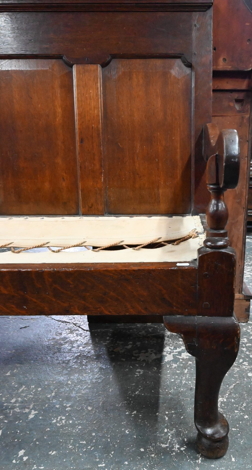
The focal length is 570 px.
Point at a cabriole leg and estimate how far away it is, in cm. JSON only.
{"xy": [209, 373], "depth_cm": 130.1}
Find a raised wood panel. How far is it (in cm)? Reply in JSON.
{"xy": [147, 136], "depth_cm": 184.4}
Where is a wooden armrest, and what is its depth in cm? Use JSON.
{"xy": [220, 175], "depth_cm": 121.1}
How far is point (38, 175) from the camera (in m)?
1.90
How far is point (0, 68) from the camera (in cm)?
183.3
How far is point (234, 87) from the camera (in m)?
1.90
